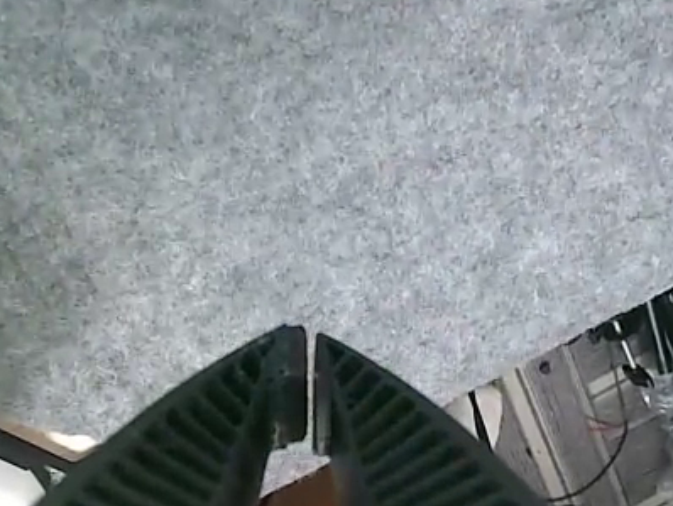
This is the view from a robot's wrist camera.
The spot at pixel [218, 229] and the spot at pixel [202, 413]: which is further from the camera? the spot at pixel [218, 229]
Find the distance between the spot at pixel [454, 11] and the spot at pixel [596, 33]. Round it. approximately 5 cm
distance camera the spot at pixel [596, 33]
Round it. approximately 23 cm
distance from camera to the spot at pixel [460, 148]? Round it. approximately 23 cm
How far does the spot at pixel [127, 400] lie from the point of view of this shot? Round it. approximately 23 cm
From where this photo was taken, how far away is the spot at pixel [410, 295]? Round it. approximately 24 cm
I'd like the distance from the camera to the spot at pixel [454, 11]. Round it. approximately 22 cm
